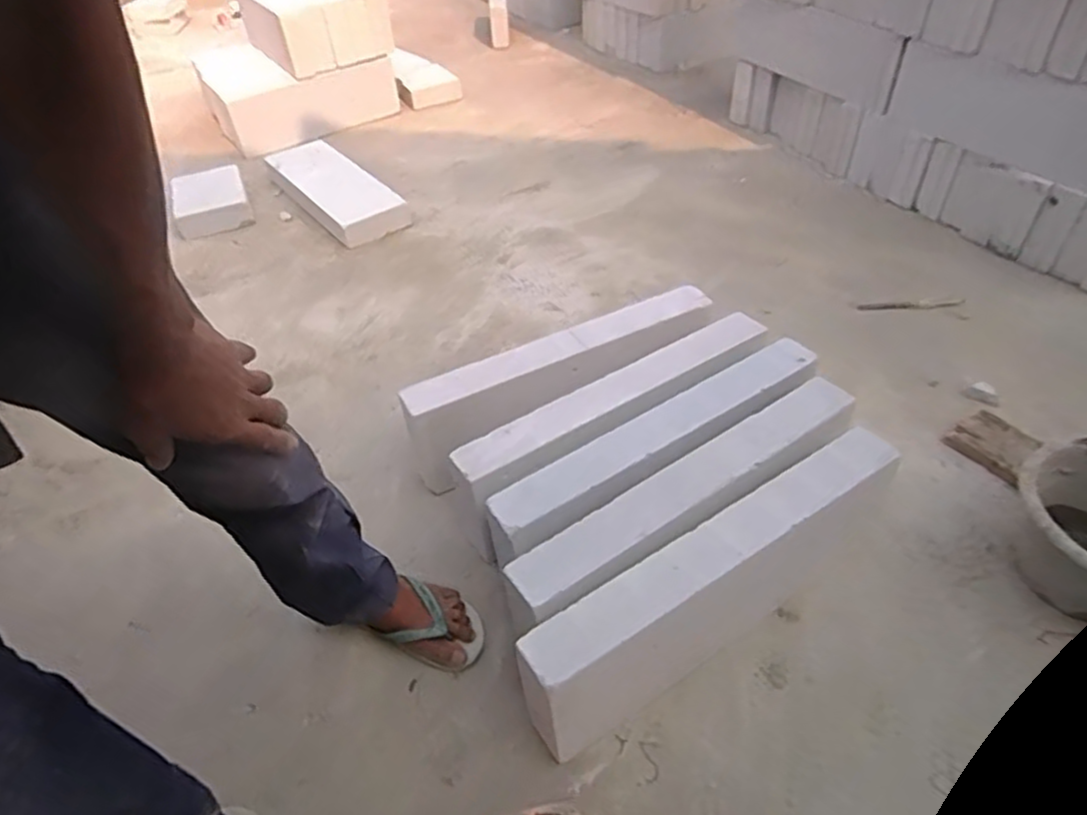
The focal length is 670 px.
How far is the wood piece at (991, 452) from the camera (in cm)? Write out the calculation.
Endpoints: (943, 434), (1018, 479)
Physical span ≈ 14.7 cm
Apparent span = √((1018 - 943)² + (479 - 434)²) = 87 px
Depth = focal length × physical span / apparent span = 670 × 14.7 / 87 = 113.2 cm
